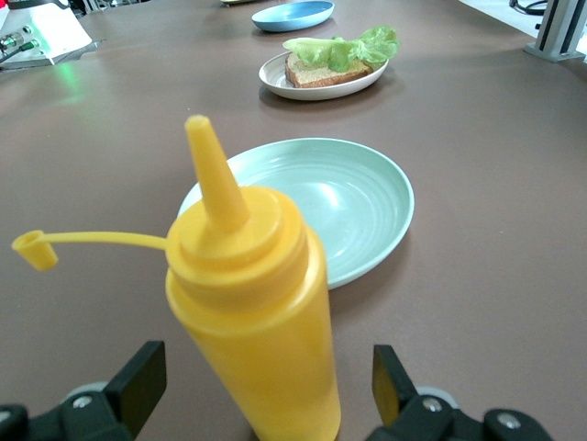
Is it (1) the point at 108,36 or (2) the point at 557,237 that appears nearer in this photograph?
(2) the point at 557,237

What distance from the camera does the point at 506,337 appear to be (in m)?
0.214

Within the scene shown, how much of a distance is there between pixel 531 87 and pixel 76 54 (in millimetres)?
1021

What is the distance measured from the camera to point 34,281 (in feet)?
1.008

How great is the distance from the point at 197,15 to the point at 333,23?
51.1cm

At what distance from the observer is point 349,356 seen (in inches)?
8.62

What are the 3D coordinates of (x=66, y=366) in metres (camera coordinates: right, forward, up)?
(-0.157, 0.240, -0.098)

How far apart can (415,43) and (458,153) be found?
37.0cm

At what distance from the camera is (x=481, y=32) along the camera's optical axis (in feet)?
2.067

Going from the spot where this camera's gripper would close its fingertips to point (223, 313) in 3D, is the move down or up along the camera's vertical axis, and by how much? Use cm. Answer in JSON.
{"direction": "up", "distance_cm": 3.8}

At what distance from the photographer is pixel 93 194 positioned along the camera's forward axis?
1.320 ft

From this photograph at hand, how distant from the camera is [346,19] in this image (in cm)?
82.0

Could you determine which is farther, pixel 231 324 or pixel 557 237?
pixel 557 237

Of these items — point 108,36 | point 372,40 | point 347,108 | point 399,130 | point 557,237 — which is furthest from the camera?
point 108,36

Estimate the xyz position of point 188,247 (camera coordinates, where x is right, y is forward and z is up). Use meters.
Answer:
(-0.026, 0.086, -0.006)

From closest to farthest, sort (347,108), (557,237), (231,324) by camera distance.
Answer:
(231,324) → (557,237) → (347,108)

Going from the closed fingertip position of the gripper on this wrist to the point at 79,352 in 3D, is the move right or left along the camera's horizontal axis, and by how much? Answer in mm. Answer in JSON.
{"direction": "left", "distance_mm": 141}

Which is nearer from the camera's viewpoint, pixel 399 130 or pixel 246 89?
pixel 399 130

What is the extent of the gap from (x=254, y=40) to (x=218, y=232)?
807mm

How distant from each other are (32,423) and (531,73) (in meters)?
0.607

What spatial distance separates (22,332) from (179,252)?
0.264 meters

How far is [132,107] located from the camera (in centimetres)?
58.7

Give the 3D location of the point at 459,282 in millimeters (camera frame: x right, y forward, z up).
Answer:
(115, 247, -42)

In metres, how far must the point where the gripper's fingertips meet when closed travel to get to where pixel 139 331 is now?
0.136

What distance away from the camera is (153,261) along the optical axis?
0.306 metres

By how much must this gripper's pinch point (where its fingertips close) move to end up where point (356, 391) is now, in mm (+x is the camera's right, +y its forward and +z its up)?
(46, 38, -37)

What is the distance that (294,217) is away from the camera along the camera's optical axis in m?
0.094
